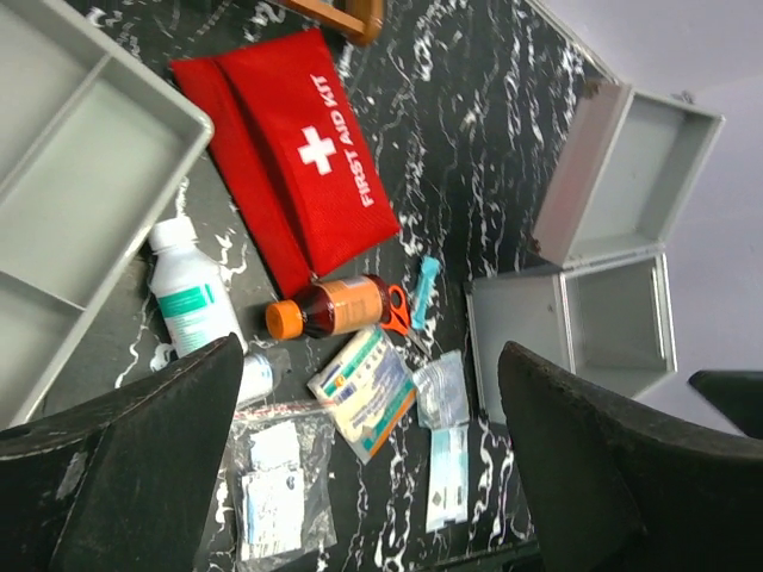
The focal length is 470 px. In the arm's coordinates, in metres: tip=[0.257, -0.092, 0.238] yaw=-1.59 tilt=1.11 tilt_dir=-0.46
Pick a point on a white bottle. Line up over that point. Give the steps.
White bottle: at (188, 291)
Spot straight below the gripper: (173, 336)
Gap right in the picture ≈ 0.004 m
Gap up in the picture ≈ 0.028 m
Picture right, in the arm's axes = (cos(yaw), sin(yaw)) = (cos(-1.59), sin(-1.59)) = (-0.019, -1.000)
Picture up, in the arm's axes = (-sin(yaw), cos(yaw)) = (1.000, -0.019)
Move = gap right * picture right + gap up * picture up = 0.004 * (-0.019, -1.000) + 0.028 * (1.000, -0.019) = (0.028, -0.005) m
Goal = tip + move = (0.257, -0.092) + (0.028, -0.005) = (0.285, -0.097) m
Distance to move = sqrt(0.028^2 + (-0.005)^2) = 0.028 m
Already lined up (within 0.02 m)? 0.028 >= 0.02, so no
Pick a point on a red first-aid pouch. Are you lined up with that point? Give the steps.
Red first-aid pouch: at (290, 151)
Spot straight below the gripper: (173, 336)
Gap right in the picture ≈ 0.077 m
Gap up in the picture ≈ 0.137 m
Picture right, in the arm's axes = (cos(yaw), sin(yaw)) = (cos(-1.59), sin(-1.59)) = (-0.019, -1.000)
Picture up, in the arm's axes = (-sin(yaw), cos(yaw)) = (1.000, -0.019)
Move = gap right * picture right + gap up * picture up = 0.077 * (-0.019, -1.000) + 0.137 * (1.000, -0.019) = (0.136, -0.080) m
Goal = tip + move = (0.257, -0.092) + (0.136, -0.080) = (0.393, -0.172) m
Distance to move = sqrt(0.136^2 + (-0.080)^2) = 0.158 m
Lined up (within 0.02 m)? 0.158 >= 0.02, so no
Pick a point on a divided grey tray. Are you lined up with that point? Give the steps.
Divided grey tray: at (101, 140)
Spot straight below the gripper: (173, 336)
Gap right in the picture ≈ -0.041 m
Gap up in the picture ≈ 0.126 m
Picture right, in the arm's axes = (cos(yaw), sin(yaw)) = (cos(-1.59), sin(-1.59)) = (-0.019, -1.000)
Picture up, in the arm's axes = (-sin(yaw), cos(yaw)) = (1.000, -0.019)
Move = gap right * picture right + gap up * picture up = -0.041 * (-0.019, -1.000) + 0.126 * (1.000, -0.019) = (0.127, 0.039) m
Goal = tip + move = (0.257, -0.092) + (0.127, 0.039) = (0.384, -0.053) m
Distance to move = sqrt(0.127^2 + 0.039^2) = 0.133 m
Lined up (within 0.02 m)? 0.133 >= 0.02, so no
